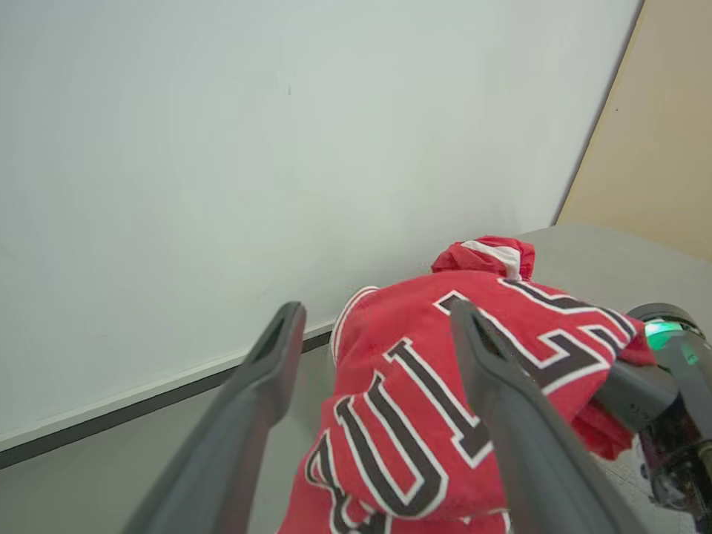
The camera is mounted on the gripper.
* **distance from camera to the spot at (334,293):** 35.9 in
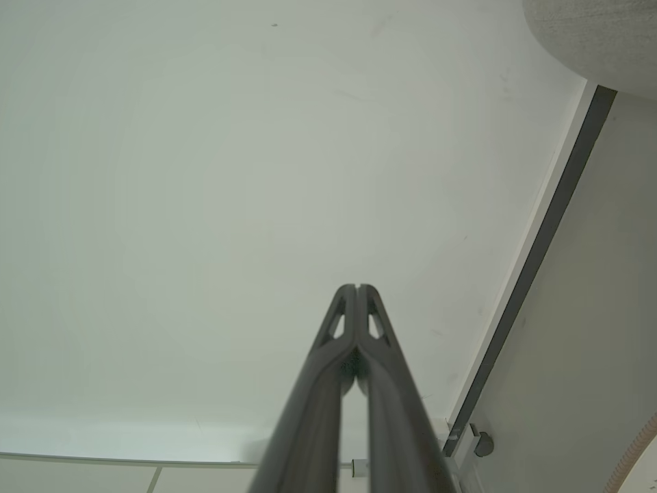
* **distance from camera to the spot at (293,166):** 25.0 in
